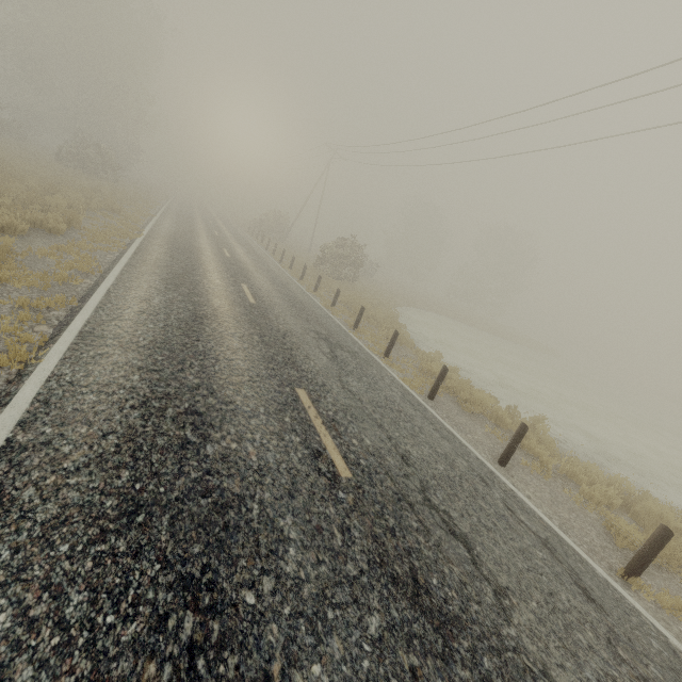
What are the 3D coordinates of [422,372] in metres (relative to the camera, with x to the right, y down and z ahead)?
(2.79, 1.08, 11.66)

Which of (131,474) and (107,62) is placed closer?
(131,474)

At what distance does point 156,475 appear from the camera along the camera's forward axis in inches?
135

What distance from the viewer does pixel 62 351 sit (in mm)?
4855

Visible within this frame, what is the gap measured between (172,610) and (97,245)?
11.4m

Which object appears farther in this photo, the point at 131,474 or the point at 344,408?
the point at 344,408

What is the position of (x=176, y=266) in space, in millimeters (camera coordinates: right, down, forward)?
(-5462, -2457, 11312)

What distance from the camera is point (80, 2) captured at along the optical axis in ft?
95.8

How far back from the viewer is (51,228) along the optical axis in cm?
1026

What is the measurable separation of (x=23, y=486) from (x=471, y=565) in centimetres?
448

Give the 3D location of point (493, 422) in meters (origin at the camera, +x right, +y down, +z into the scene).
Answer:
(4.36, 2.33, 9.73)

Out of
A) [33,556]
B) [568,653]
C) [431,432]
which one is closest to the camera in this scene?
[33,556]

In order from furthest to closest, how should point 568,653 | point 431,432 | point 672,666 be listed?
point 431,432 → point 672,666 → point 568,653

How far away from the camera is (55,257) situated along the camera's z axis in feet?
27.5

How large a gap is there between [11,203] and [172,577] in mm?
14161

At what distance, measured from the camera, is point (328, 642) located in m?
2.58

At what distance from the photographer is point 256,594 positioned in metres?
2.71

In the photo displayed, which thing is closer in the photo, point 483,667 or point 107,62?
point 483,667

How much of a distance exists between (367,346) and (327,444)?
7.23m

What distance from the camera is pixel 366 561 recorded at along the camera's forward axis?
133 inches
